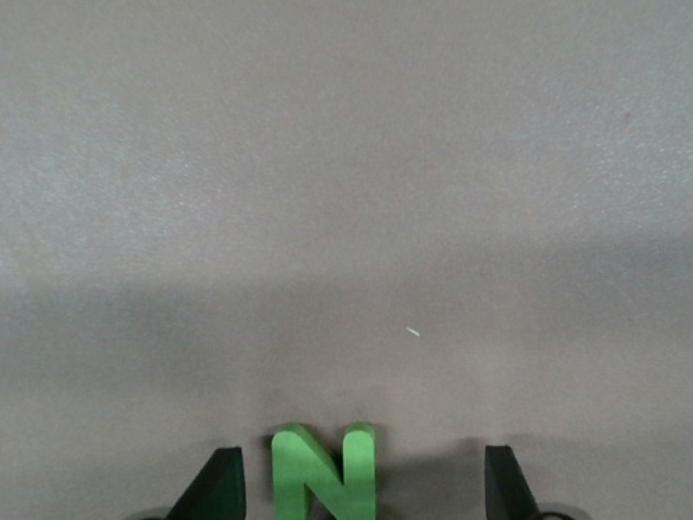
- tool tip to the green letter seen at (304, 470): 1.8 centimetres.
